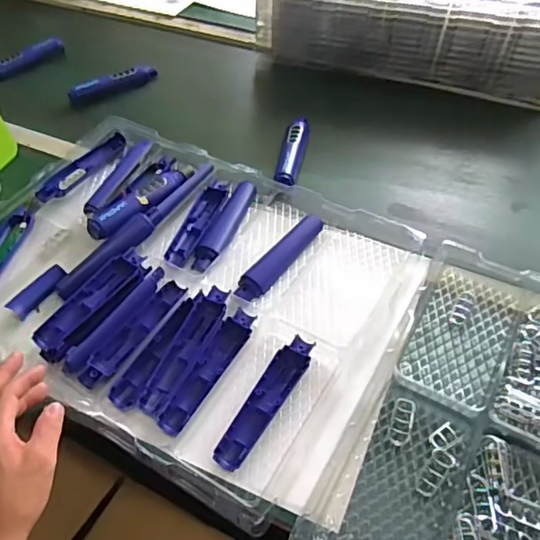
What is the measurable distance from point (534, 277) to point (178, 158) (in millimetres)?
531

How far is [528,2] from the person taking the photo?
2.947 feet

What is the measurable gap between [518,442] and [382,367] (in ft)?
0.504

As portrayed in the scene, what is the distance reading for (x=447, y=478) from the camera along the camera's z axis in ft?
1.715

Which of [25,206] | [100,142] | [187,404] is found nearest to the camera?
[187,404]

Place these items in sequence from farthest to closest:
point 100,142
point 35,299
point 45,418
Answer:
point 100,142, point 35,299, point 45,418

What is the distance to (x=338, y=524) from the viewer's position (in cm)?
49.8

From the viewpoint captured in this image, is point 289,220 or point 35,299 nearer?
point 35,299

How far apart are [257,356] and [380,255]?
22.9cm

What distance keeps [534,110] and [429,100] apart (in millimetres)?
181

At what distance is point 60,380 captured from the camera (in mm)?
578

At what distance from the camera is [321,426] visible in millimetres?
564

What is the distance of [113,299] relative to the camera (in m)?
0.641

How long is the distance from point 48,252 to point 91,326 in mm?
175

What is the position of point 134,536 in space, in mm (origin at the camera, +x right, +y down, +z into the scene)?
(-155, 304, 593)

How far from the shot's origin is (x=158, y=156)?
0.830 meters

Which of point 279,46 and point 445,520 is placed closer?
point 445,520

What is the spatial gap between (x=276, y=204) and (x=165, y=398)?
34.3 cm

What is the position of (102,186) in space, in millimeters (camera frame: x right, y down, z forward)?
(-252, -124, 787)

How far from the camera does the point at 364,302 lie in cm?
65.0

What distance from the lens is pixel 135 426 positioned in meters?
0.560

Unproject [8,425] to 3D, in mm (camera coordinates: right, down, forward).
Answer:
(-233, 138, 458)

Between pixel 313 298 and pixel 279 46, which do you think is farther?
pixel 279 46
